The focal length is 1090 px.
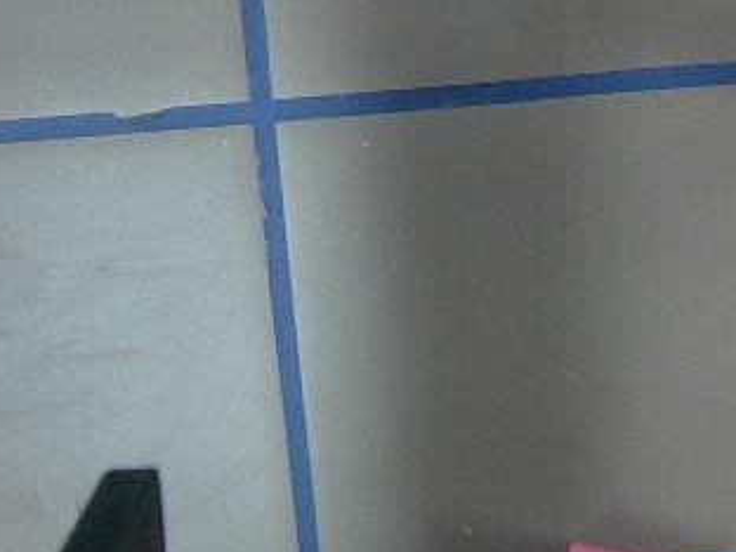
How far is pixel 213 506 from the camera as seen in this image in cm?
51.1

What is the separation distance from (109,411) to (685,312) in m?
0.263

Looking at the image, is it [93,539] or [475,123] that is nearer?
[93,539]

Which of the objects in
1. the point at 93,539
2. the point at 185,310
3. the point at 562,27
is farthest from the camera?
the point at 185,310

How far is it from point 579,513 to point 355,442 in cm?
11.0

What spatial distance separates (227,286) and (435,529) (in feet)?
0.490

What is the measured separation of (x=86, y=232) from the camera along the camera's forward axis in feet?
1.569

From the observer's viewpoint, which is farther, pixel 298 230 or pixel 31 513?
pixel 31 513

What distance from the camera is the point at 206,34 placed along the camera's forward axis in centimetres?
45.7

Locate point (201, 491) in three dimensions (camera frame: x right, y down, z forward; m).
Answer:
(-0.076, 0.099, 0.509)

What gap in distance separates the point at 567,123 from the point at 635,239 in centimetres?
6.0

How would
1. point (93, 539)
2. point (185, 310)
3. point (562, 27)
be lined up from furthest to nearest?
point (185, 310)
point (562, 27)
point (93, 539)

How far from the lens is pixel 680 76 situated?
0.464 metres

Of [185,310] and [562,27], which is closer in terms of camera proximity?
[562,27]

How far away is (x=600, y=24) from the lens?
18.03 inches

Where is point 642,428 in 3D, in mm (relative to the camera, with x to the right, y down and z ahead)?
(126, 69, 503)

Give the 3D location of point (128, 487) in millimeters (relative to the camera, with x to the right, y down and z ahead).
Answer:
(-29, 25, 134)

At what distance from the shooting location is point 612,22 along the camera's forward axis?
0.458m

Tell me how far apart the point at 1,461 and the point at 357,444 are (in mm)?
162

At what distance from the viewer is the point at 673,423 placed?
50.2cm

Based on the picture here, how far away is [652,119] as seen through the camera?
0.468 m

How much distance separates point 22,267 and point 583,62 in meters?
0.259

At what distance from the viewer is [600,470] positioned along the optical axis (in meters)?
0.507
